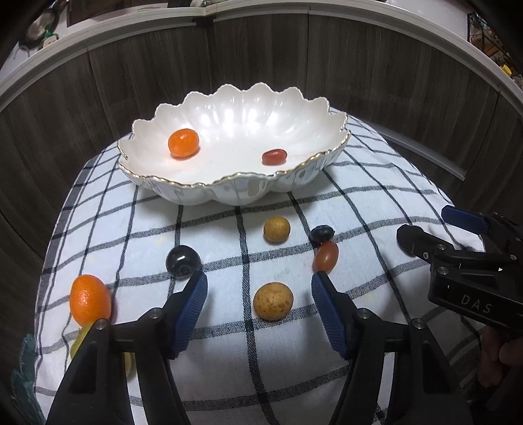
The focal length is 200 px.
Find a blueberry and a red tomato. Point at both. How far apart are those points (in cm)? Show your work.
Blueberry: pixel (322, 233), depth ≈ 16.0 cm
Red tomato: pixel (274, 157), depth ≈ 22.7 cm
Difference across the image ≈ 9.2 cm
Depth difference = 22.7 − 16.0 = 6.7 cm
Distance = √(difference across the image² + depth difference²) = √(9.2² + 6.7²) = 11.4 cm
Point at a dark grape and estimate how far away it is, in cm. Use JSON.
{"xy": [183, 262], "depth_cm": 14.3}
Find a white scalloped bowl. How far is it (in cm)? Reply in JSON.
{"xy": [314, 163], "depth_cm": 14.5}
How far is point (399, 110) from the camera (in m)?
0.394
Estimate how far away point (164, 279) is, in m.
0.152
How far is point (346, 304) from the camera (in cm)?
8.0
